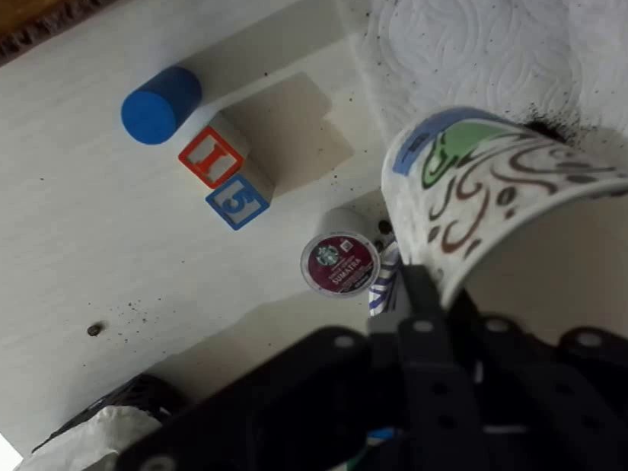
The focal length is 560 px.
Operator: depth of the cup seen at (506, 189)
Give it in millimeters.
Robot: It's roughly 149 mm from the lens.
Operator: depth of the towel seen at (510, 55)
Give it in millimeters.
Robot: It's roughly 324 mm from the lens.
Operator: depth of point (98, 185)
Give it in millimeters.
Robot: It's roughly 375 mm from the lens.
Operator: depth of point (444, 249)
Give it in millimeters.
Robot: It's roughly 154 mm from the lens.
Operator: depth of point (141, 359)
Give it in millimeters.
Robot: It's roughly 442 mm from the lens.
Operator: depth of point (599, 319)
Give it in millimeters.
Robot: It's roughly 191 mm from the lens.
